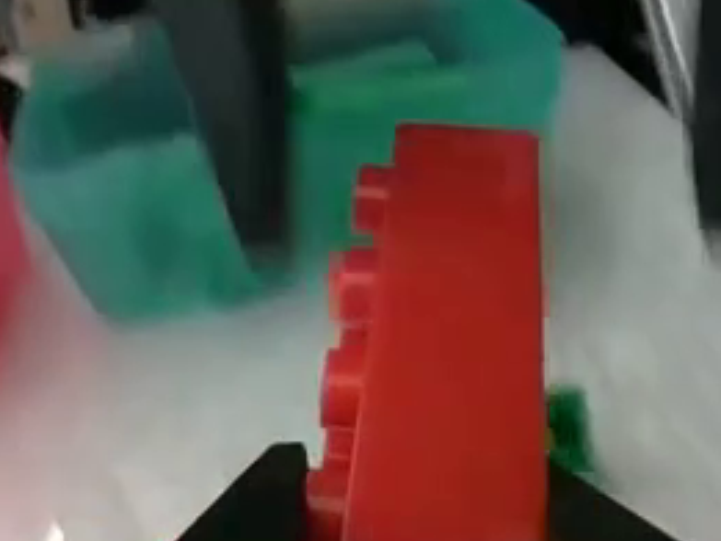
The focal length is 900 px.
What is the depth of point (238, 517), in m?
0.084
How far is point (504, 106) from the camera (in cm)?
29.0
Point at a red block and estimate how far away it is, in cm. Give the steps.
Location: (429, 484)
Endpoints: (321, 404), (540, 404)
Size in the image = 540 - 321 = 219 px
Real size ~ 2.3 cm
Distance from the camera = focal length * real size / size in the image = 900 * 2.3 / 219 = 9.5 cm
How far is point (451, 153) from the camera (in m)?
0.116
